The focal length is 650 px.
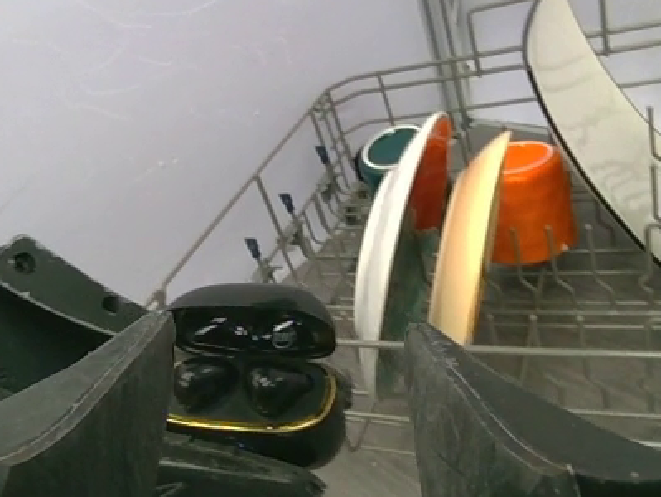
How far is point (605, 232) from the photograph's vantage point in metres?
0.594

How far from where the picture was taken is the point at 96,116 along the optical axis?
2.076ft

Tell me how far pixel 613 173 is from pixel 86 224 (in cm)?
48.0

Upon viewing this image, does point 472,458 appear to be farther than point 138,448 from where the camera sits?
No

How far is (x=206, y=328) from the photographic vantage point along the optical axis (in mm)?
181

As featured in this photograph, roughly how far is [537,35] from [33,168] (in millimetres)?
462

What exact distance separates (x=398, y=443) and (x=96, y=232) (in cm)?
36.0

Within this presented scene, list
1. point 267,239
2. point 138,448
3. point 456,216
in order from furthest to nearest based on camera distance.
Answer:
point 267,239 > point 456,216 > point 138,448

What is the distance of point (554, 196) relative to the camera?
554 millimetres

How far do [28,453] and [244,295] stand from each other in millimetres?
109

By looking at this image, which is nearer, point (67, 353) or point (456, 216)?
point (67, 353)

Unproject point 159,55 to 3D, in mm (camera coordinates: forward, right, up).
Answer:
(658, -175, 197)

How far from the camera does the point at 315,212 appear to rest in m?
0.763

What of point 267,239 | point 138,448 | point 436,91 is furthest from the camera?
point 436,91

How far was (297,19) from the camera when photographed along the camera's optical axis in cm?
74.9

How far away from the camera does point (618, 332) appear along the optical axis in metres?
0.522

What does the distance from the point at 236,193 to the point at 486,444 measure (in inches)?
27.15

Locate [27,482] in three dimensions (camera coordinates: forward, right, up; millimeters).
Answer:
(68, -33, -26)

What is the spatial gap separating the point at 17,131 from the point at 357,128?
40.2 cm

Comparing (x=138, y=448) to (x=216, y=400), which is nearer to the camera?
(x=138, y=448)

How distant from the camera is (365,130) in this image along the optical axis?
2.760 ft

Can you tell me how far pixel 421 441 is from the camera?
12.8 cm

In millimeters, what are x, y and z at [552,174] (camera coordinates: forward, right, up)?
(551, 184, 61)
